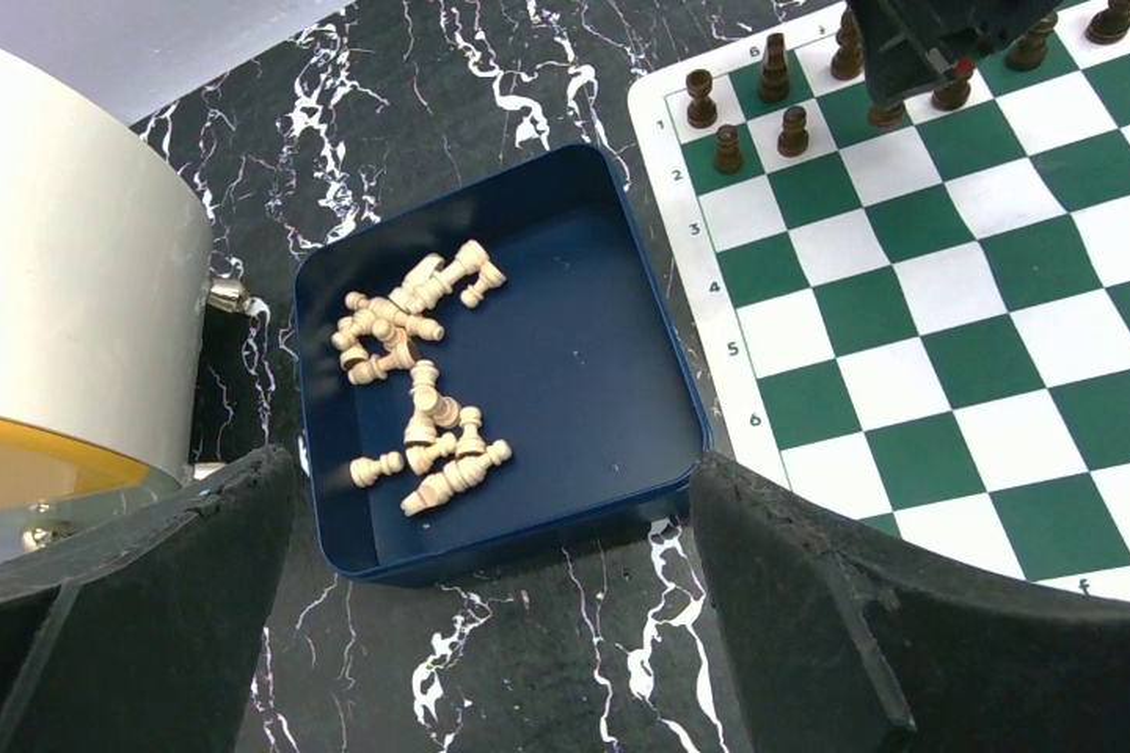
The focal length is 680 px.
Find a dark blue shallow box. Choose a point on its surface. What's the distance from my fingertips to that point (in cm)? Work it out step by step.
Where the fingertips would meet: pixel (490, 464), depth ~ 14.9 cm
Dark blue shallow box: pixel (561, 356), depth ~ 36.7 cm
Ahead = object depth - fingertip depth = 36.7 - 14.9 = 21.8 cm
Right of the fingertips ~ 3.5 cm
Down from the fingertips ~ -3.2 cm
Total distance = sqrt(ahead**2 + right**2 + down**2) = sqrt(21.8**2 + 3.5**2 + (-3.2)**2) = 22.3 cm
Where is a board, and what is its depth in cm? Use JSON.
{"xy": [926, 267], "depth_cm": 31.7}
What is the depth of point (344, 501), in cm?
35.7
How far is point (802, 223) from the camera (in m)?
0.345
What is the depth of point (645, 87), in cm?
40.6
